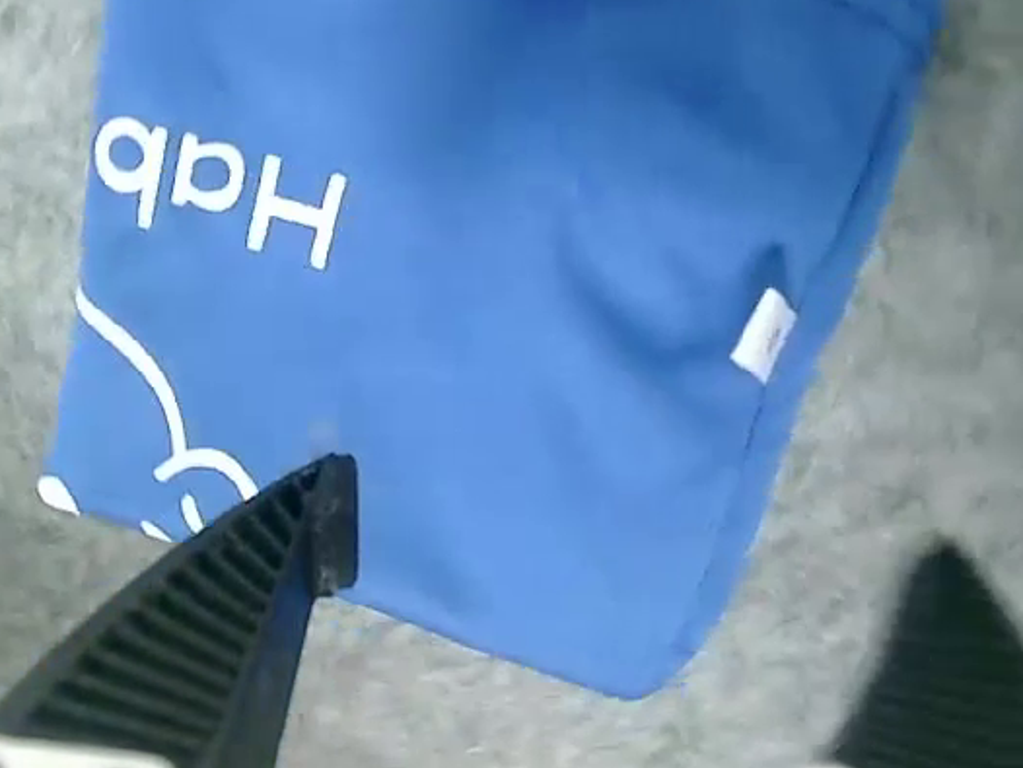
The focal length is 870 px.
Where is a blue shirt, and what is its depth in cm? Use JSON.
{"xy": [557, 164], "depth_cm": 18.1}
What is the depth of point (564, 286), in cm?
18.8
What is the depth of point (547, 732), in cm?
22.4
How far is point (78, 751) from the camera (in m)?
0.075
